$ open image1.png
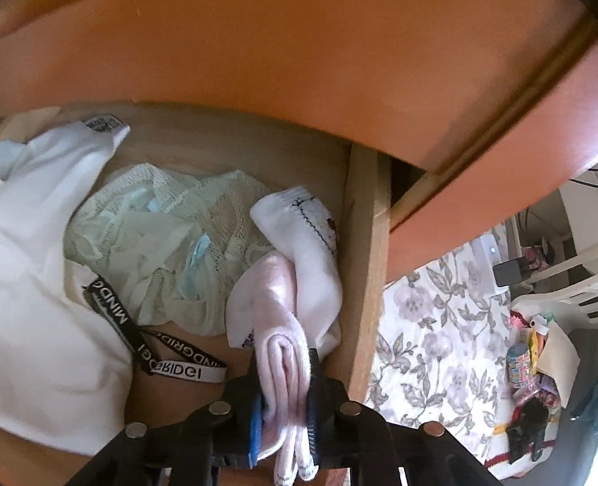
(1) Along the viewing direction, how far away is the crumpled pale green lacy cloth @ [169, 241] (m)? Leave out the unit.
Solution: 0.161
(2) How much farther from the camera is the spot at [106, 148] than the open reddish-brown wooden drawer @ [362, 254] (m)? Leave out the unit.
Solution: 0.023
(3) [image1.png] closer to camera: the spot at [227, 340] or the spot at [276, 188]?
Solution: spot at [227, 340]
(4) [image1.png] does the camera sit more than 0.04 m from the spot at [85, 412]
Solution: yes
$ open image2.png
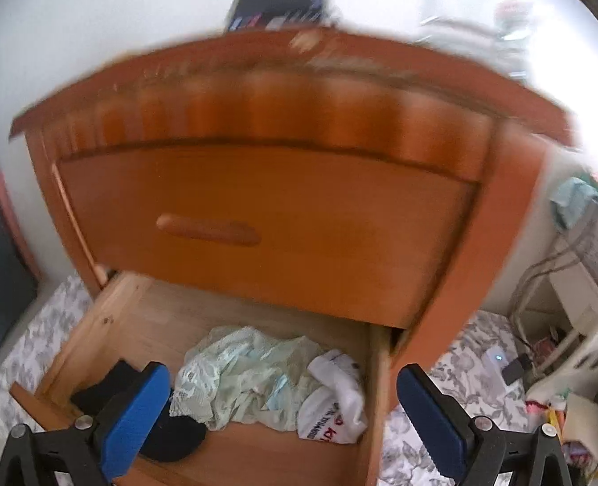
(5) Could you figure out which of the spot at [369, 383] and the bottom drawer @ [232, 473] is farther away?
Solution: spot at [369, 383]
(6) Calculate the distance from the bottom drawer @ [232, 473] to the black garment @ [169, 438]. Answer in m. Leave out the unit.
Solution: 0.076
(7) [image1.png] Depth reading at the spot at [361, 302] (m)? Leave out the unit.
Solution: 0.132
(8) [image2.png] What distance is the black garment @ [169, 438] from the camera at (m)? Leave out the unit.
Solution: 0.205
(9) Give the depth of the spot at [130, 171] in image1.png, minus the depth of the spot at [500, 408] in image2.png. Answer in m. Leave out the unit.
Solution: -0.226
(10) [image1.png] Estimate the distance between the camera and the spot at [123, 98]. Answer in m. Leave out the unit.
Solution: 0.100
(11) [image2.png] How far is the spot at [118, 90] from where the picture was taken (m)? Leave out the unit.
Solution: 0.138
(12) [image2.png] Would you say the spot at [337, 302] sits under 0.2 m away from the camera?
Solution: no
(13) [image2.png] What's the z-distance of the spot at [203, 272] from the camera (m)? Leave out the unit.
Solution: 0.249
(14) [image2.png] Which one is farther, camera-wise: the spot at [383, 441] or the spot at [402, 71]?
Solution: spot at [383, 441]
